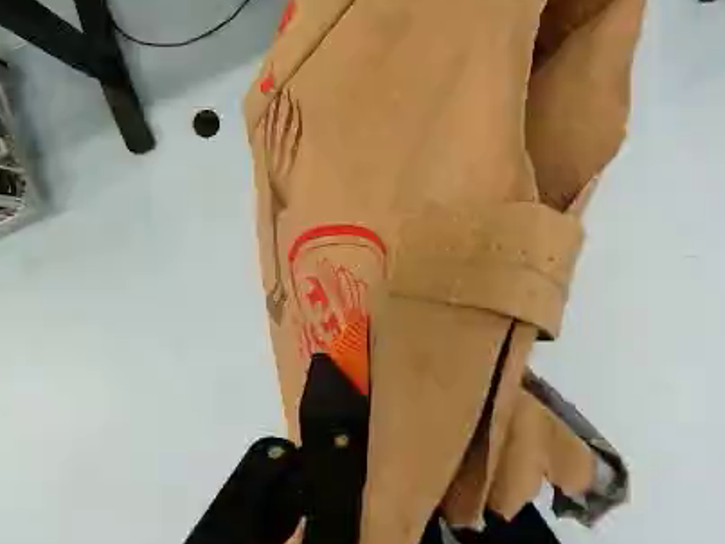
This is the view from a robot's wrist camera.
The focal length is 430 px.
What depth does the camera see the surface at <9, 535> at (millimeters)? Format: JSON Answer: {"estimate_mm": 1224}
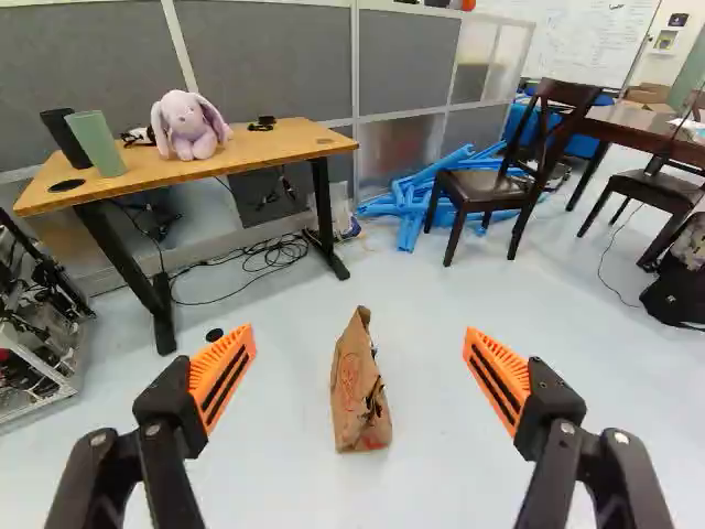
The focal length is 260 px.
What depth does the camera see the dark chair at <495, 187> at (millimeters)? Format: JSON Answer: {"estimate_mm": 1432}
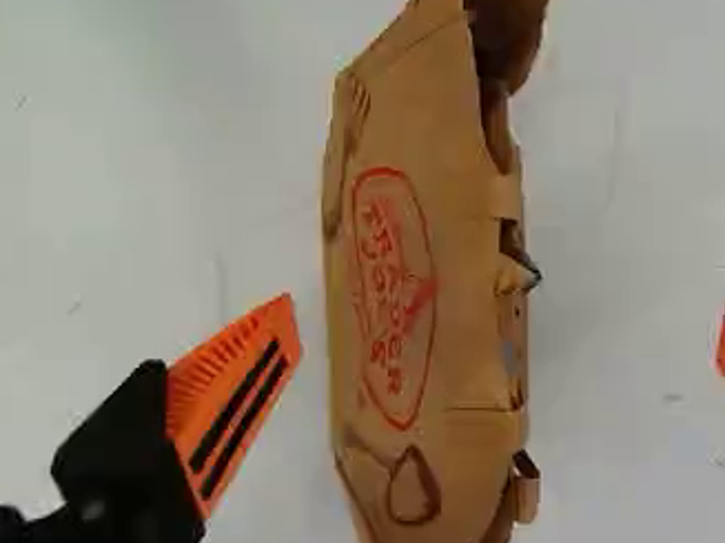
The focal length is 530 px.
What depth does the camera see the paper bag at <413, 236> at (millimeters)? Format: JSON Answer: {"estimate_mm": 309}
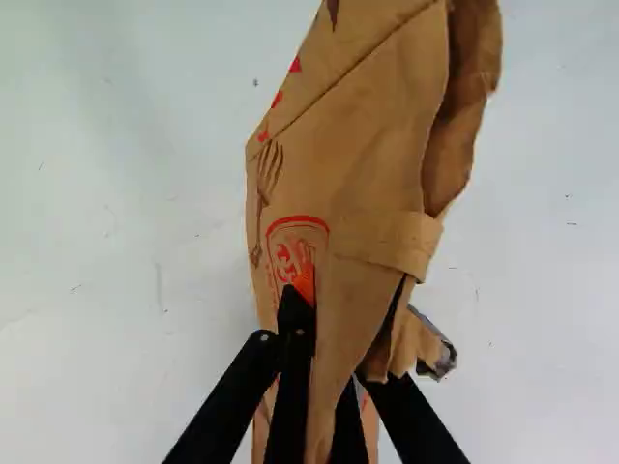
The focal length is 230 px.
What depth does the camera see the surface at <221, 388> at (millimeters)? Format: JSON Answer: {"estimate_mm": 99}
